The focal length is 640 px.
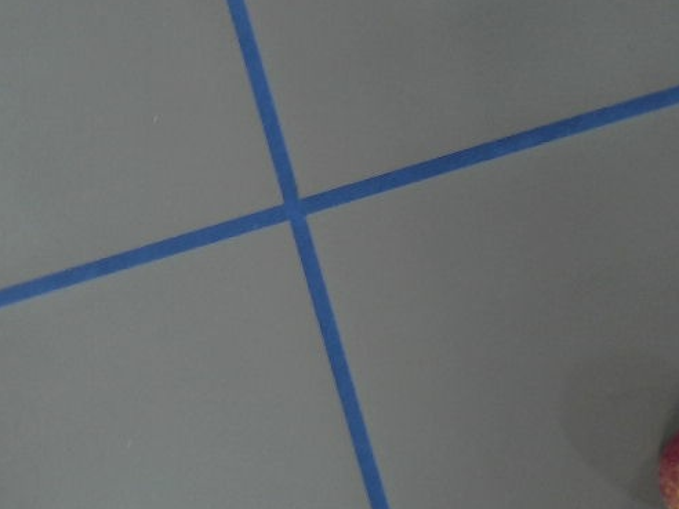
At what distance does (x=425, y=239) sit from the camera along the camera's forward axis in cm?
36.9

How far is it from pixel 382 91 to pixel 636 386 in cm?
22.0

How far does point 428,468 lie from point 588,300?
0.132 m

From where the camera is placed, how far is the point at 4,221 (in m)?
0.366

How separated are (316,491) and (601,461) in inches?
6.38

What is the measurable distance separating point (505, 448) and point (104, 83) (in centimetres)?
31.2

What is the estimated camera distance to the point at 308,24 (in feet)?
1.212

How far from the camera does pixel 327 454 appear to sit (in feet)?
1.201

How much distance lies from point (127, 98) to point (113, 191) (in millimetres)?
54

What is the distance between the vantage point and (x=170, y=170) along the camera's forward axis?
368mm

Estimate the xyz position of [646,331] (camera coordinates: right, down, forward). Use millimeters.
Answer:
(172, 44, 369)

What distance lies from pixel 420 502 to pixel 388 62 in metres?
0.252

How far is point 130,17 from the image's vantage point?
1.208 ft

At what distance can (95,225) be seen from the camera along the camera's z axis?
0.367 m

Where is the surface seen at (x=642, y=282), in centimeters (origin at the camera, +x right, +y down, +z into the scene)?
(17.0, 1.6, 36.9)

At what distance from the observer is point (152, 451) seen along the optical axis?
0.365 metres

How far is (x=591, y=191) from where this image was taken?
0.370 meters

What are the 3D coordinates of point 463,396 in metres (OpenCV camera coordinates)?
(0.070, 0.081, 0.368)
